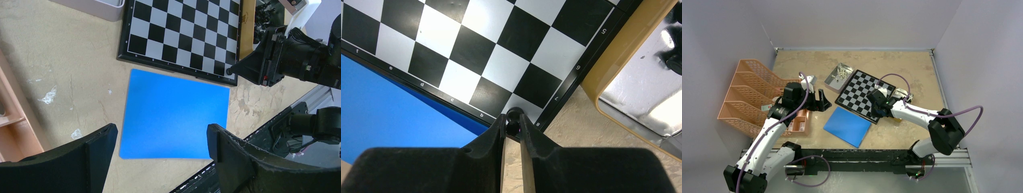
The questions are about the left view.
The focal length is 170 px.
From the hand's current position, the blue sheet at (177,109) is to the right.
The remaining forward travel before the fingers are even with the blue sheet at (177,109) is 13.7 cm.
